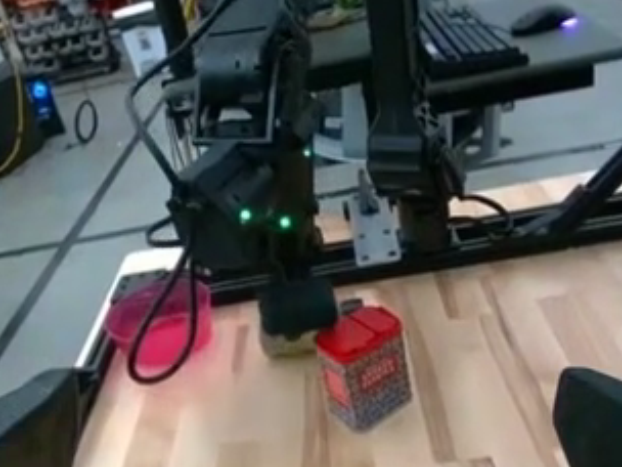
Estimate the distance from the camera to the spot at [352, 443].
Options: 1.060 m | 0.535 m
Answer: 0.535 m
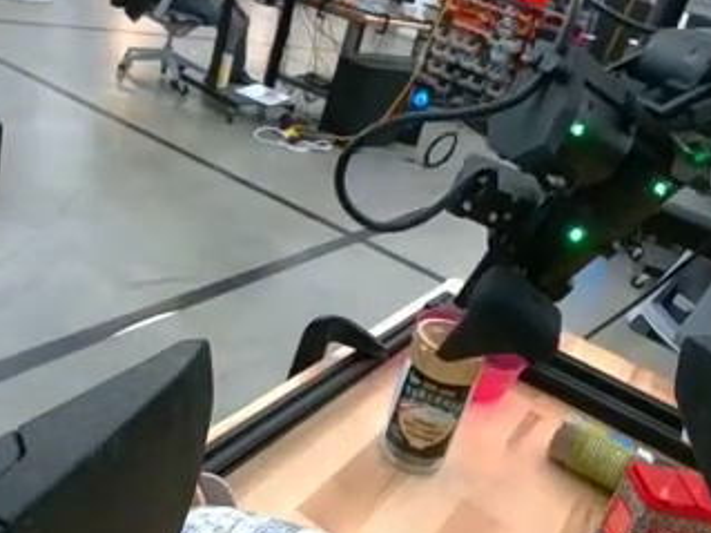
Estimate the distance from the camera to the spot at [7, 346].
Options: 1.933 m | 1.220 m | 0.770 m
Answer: 1.933 m
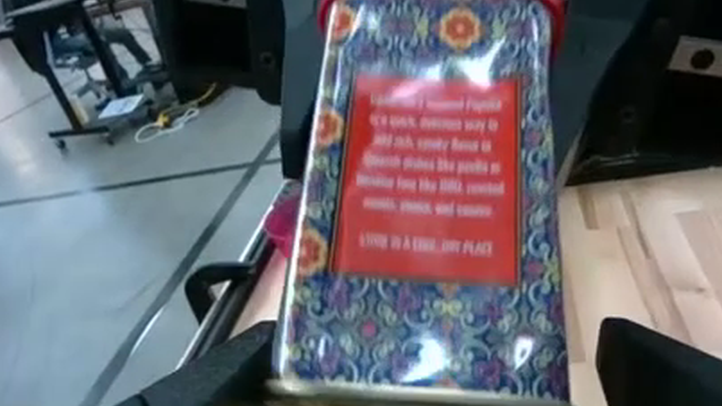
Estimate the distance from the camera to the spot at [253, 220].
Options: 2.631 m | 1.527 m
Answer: 2.631 m
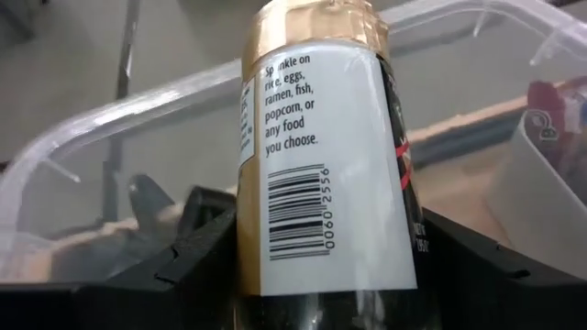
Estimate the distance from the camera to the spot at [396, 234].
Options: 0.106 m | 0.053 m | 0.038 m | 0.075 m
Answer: 0.075 m
